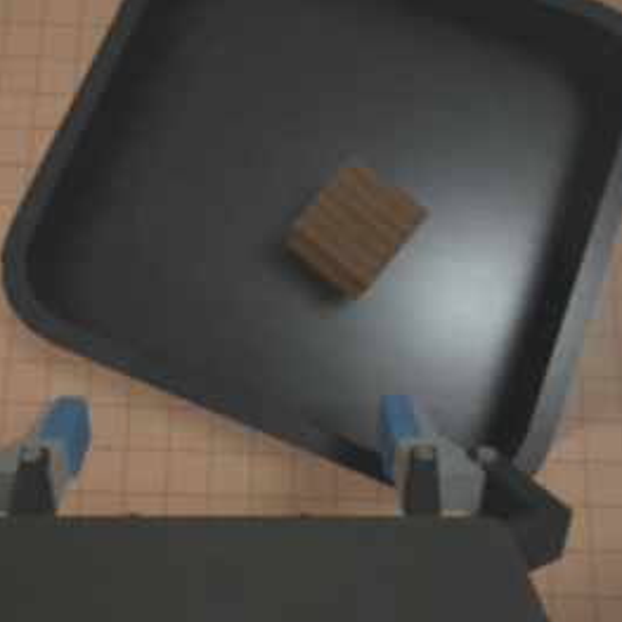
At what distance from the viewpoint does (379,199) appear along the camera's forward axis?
0.211 m

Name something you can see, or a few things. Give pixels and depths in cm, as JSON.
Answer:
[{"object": "block", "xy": [355, 228], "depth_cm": 20.9}, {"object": "tray", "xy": [261, 117], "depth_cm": 24.3}]

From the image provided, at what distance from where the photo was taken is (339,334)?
0.776ft

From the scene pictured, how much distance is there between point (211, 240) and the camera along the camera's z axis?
23.6 cm

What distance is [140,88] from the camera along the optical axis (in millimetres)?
240

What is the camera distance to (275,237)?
0.238 metres

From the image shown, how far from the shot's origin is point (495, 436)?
9.28 inches

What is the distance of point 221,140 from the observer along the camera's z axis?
24.1 cm

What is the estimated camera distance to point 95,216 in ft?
0.765
